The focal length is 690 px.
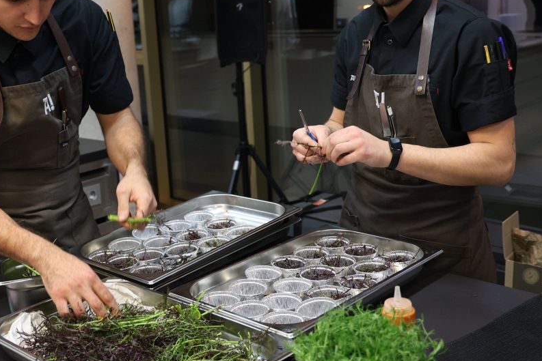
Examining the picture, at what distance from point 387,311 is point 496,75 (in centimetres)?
93

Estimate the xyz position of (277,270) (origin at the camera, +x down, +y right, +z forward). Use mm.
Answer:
(243, 14, 1892)

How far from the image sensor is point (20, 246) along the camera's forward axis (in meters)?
1.62

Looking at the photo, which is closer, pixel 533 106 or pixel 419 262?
pixel 419 262

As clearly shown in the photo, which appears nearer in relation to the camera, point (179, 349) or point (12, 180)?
point (179, 349)

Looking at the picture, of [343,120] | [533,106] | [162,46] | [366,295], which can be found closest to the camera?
[366,295]

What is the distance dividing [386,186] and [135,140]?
0.84 m

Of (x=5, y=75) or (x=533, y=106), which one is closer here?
(x=5, y=75)

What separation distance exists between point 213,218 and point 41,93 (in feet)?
2.41

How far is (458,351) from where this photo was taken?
59.9 inches

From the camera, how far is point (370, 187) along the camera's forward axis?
2306 mm

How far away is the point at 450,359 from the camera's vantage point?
4.89ft

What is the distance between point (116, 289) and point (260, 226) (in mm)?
531

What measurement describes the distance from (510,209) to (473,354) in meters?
2.98

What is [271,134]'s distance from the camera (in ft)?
17.7

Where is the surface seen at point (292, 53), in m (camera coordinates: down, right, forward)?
(-0.95, 0.16, 5.13)

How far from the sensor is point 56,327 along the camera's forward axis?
153 centimetres

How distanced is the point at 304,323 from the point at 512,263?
200 centimetres

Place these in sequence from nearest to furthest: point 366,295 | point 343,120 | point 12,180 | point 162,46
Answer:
point 366,295
point 12,180
point 343,120
point 162,46

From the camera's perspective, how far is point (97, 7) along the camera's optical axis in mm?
2239

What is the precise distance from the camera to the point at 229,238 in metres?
2.14

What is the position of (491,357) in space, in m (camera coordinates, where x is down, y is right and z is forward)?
(0.36, 0.45, 1.50)

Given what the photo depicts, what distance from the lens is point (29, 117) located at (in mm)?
1995
